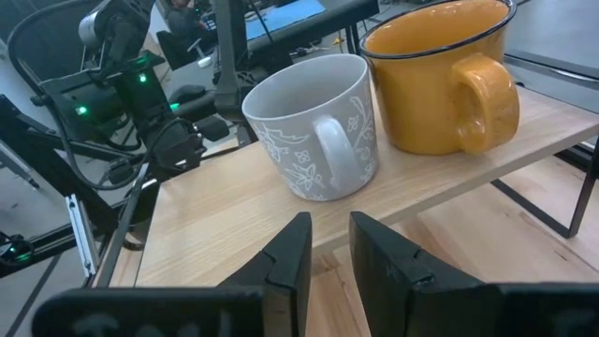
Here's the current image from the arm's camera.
> Find the distance between the surface at (348, 32) and the camera. (Unit: inches) No need to be exact.
37 inches
> What's the depth of the surface at (211, 169) in this frame (inches)? No need to be exact.
14 inches
> Distance from camera: which is greater, the surface at (566, 261) or the surface at (44, 136)?
the surface at (44, 136)
> Estimate how far from the lens the surface at (103, 80) is. (Unit: inches) No need to be exact.
14 inches
> Can you tell if the surface at (124, 259) is more than 10 inches away from the camera? True or false?
true
> Range to the surface at (16, 207) (inches)? No need to be exact.
118 inches
